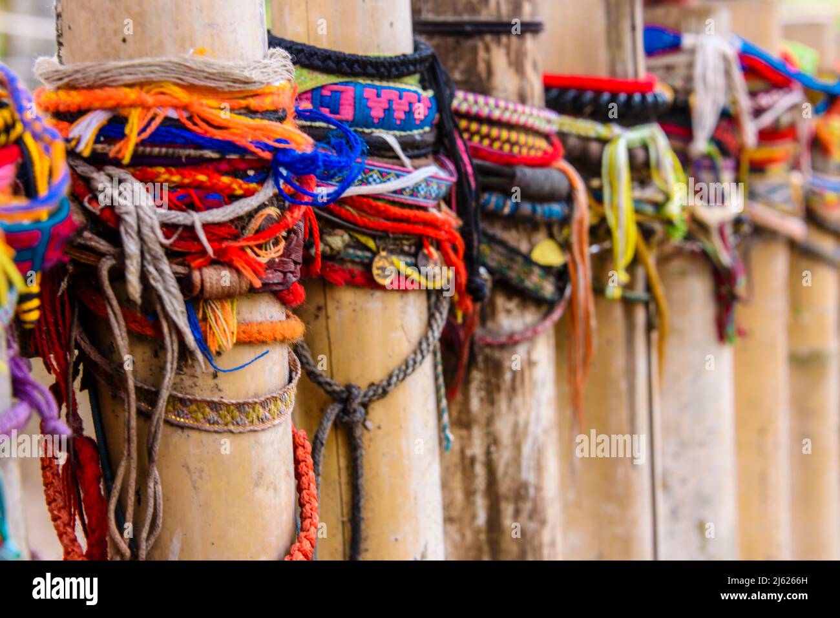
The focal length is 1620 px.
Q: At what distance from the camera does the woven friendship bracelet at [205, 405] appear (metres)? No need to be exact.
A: Roughly 0.68 m.
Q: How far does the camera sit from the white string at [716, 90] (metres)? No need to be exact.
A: Close to 1.12 m.
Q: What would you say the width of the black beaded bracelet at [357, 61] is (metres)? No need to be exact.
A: The black beaded bracelet at [357, 61]: about 0.01 m.
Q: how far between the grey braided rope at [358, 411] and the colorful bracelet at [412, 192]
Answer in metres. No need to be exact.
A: It comes to 0.11 m.
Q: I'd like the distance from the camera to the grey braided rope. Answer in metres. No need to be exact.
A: Looks like 0.80 m.
